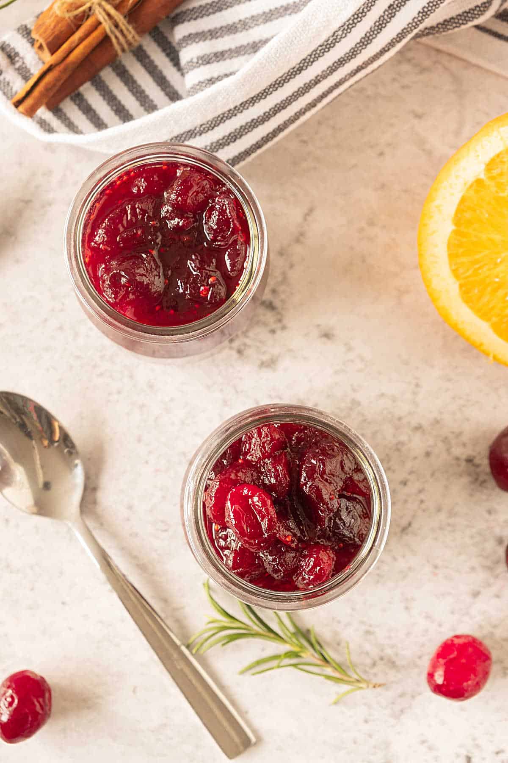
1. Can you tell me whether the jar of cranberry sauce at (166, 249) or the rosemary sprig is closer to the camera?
jar of cranberry sauce
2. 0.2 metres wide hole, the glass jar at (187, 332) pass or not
Yes
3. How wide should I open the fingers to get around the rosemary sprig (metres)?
0.023
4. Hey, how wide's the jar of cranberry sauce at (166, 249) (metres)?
0.070
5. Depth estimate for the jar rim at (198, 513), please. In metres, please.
0.357
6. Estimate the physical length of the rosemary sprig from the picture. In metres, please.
0.070
